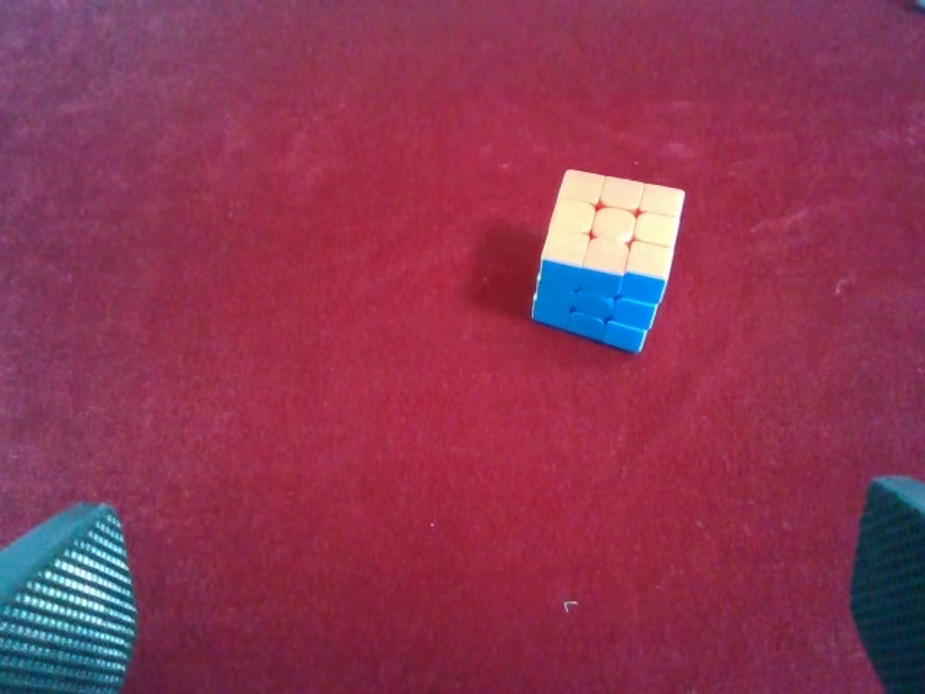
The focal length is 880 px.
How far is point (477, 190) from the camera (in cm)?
48.9
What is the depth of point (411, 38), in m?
0.56
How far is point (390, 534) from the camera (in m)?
0.38
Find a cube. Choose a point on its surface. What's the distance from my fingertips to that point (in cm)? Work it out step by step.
Where the fingertips would meet: pixel (493, 554), depth ≈ 12.0 cm
Cube: pixel (612, 234), depth ≈ 39.8 cm
Ahead = object depth - fingertip depth = 39.8 - 12.0 = 27.8 cm
Right of the fingertips ≈ 6.2 cm
Down from the fingertips ≈ -7.9 cm
Distance = sqrt(ahead^2 + right^2 + down^2) = sqrt(27.8^2 + 6.2^2 + (-7.9)^2) = 29.6 cm
